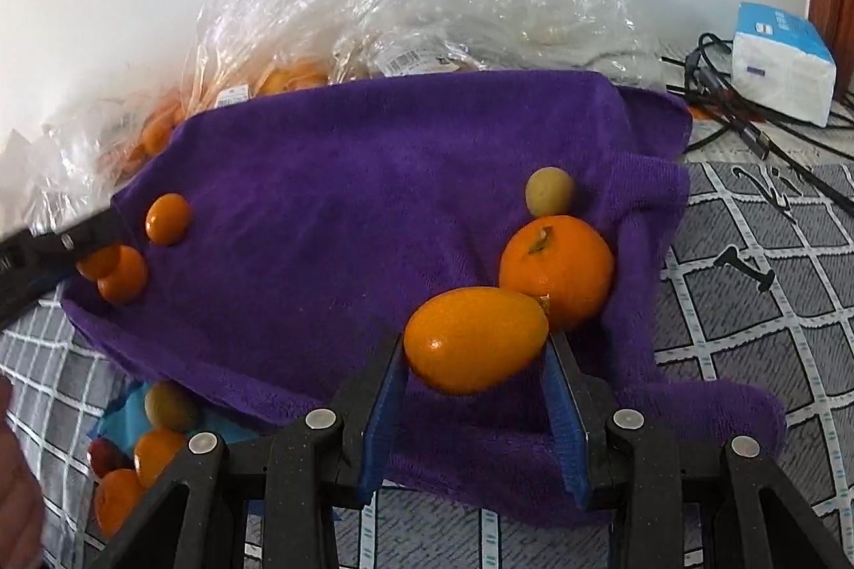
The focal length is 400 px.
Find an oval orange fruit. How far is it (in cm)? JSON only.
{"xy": [475, 348], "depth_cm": 10.1}
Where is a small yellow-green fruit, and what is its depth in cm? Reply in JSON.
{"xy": [550, 190], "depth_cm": 17.4}
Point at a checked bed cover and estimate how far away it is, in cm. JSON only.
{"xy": [793, 352], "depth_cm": 11.6}
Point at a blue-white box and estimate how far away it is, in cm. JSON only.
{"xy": [780, 71], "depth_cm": 21.5}
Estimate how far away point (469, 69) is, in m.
0.254
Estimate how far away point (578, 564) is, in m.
0.094
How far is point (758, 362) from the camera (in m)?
0.121
